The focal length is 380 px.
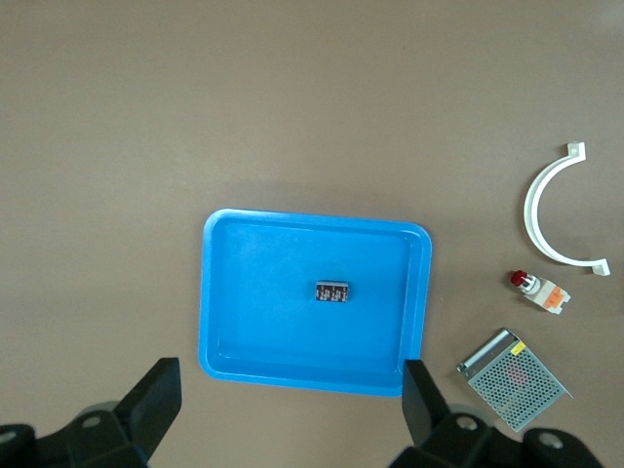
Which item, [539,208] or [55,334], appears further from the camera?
[55,334]

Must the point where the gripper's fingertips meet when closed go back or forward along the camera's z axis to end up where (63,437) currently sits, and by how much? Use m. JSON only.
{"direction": "back", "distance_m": 0.064}

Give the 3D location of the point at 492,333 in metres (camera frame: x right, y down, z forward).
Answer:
(0.276, 0.149, 0.584)

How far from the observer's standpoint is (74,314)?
607mm

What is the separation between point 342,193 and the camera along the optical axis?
1.874ft

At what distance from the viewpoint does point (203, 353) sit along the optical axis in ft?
1.889

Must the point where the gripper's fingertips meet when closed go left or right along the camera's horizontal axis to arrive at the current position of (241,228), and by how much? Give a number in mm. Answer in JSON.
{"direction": "left", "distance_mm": 103}

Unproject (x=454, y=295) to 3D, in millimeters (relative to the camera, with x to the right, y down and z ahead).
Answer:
(215, 89, 580)

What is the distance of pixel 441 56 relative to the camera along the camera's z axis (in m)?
0.546

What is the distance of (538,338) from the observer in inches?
22.90

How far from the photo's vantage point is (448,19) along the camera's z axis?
54.1 cm

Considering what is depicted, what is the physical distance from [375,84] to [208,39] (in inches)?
10.13

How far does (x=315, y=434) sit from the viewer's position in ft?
2.008

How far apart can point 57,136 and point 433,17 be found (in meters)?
0.594

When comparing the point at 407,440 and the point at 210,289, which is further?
the point at 407,440

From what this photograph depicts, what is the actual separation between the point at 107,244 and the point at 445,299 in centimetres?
53.5

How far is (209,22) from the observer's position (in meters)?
0.554

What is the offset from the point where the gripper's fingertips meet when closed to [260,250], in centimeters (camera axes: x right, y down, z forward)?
(-7.3, -4.4, 42.0)

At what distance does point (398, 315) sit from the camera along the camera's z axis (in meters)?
0.586

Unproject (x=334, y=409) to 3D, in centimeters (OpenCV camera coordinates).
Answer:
(3.2, 27.7, 60.7)

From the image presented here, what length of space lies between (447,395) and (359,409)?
0.141 m

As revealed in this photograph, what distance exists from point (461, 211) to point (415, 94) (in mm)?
186

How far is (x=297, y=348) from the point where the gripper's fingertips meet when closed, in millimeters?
448

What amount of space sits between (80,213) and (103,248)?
0.066m

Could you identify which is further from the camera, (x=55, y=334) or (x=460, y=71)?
(x=55, y=334)
